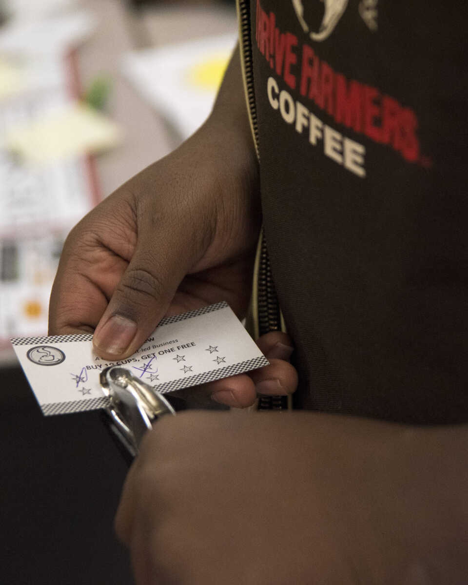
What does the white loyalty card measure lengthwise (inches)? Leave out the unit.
3.3
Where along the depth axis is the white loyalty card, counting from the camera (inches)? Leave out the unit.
15.3
